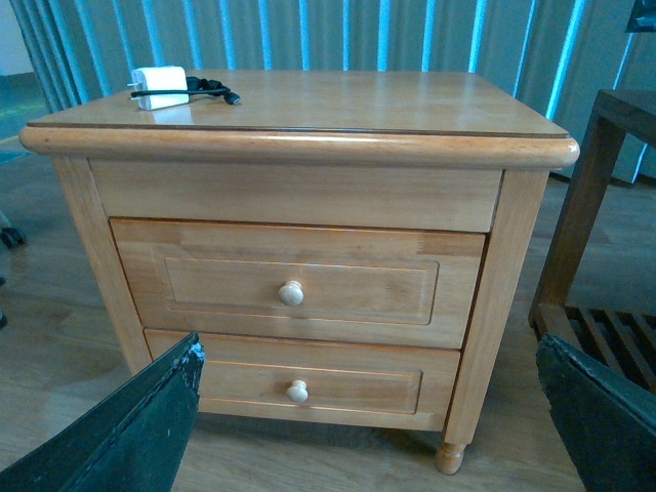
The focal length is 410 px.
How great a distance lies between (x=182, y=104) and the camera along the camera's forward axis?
1.378 ft

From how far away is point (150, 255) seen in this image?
0.42 m

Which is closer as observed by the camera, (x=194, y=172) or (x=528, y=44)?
(x=194, y=172)

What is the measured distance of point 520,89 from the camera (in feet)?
4.95

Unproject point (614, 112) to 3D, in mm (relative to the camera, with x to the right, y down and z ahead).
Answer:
(415, -201, 586)

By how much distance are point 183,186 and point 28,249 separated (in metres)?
1.09

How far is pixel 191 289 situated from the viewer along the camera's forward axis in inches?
17.40

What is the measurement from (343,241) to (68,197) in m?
0.27

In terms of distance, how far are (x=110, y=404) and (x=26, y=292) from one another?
3.799ft

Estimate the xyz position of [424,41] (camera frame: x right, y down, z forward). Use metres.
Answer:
(0.345, -0.750, 1.451)

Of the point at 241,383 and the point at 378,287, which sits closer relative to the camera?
the point at 378,287

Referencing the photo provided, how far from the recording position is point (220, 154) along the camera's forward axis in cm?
34.3

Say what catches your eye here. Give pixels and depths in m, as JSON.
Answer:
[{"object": "charger", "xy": [161, 86], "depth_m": 0.392}, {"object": "small round knob", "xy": [291, 292], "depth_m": 0.410}, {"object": "wooden cabinet", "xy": [308, 195], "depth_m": 0.366}]

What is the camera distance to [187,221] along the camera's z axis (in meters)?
0.40

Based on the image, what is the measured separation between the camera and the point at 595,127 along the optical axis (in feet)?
2.12

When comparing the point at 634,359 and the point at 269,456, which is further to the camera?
the point at 634,359

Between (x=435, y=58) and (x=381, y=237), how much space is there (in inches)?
52.40

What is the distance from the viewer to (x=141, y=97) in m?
0.39
